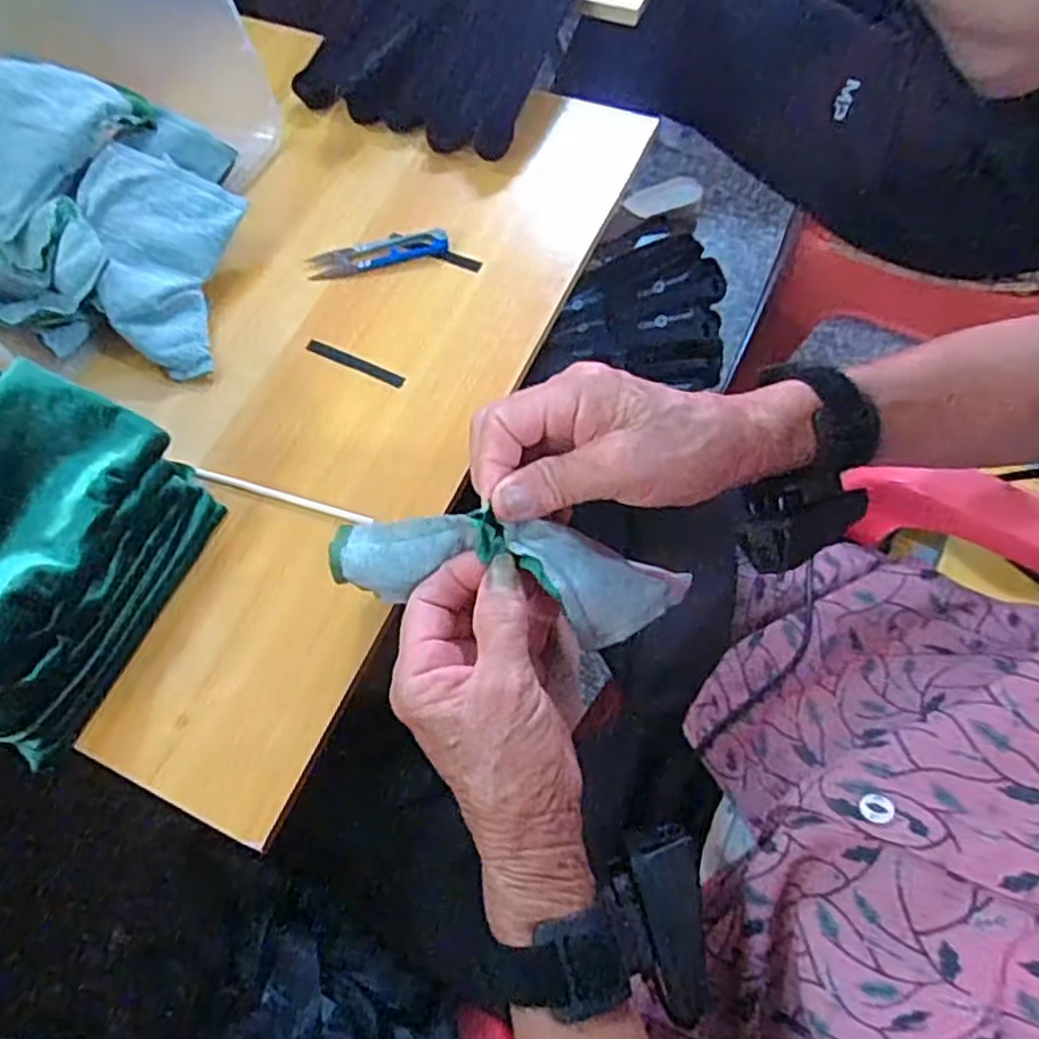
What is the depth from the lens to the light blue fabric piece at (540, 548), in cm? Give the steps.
Edge pixels: (338, 528), (676, 606)
True span across the view ≈ 15.9 cm
Span in the image = √((676 − 338)² + (606 − 528)²) = 347 px
Focal length ≈ 740 px
Depth = focal length × true span ÷ span in the image = 740 × 15.9 ÷ 347 = 33.9 cm
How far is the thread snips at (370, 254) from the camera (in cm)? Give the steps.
Edge pixels: (308, 268), (449, 241)
True span across the view ≈ 10.4 cm
Span in the image = √((449 − 308)² + (268 − 241)²) = 144 px
Depth = focal length × true span ÷ span in the image = 740 × 10.4 ÷ 144 = 53.4 cm
